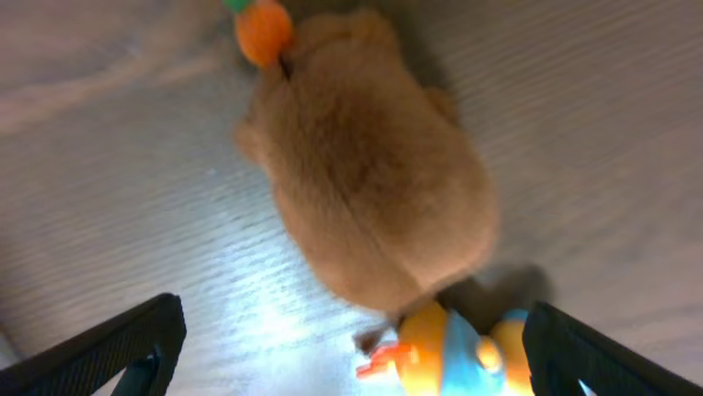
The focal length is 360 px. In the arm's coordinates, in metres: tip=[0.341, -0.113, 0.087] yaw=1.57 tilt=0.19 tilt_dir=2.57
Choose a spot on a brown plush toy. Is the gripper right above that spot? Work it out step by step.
Brown plush toy: at (349, 133)
Spot straight below the gripper: (340, 279)
Offset right in the picture: about 0.003 m
Offset up in the picture: about 0.048 m
Picture right, in the arm's axes = (cos(yaw), sin(yaw)) = (cos(1.57), sin(1.57)) = (0.001, 1.000)
Picture up, in the arm's axes = (-sin(yaw), cos(yaw)) = (-1.000, 0.001)
Move = offset right * picture right + offset up * picture up = 0.003 * (0.001, 1.000) + 0.048 * (-1.000, 0.001) = (-0.048, 0.003) m
New position = tip + move = (0.341, -0.113) + (-0.048, 0.003) = (0.293, -0.110) m
Length of the move = sqrt((-0.048)^2 + 0.003^2) = 0.048 m
Lined up (within 0.02 m)? 0.048 >= 0.02, so no
